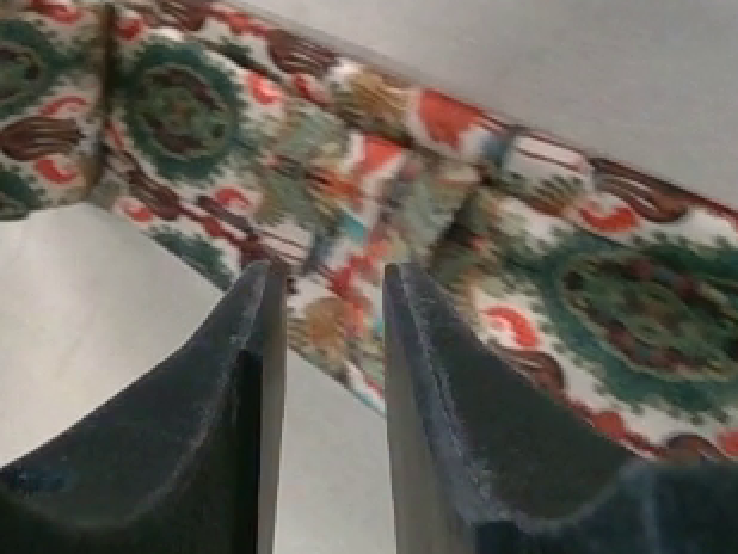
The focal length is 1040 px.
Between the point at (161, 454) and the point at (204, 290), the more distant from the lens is the point at (204, 290).
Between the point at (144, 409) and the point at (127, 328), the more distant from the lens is the point at (127, 328).
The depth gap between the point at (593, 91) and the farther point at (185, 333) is 0.082 metres.
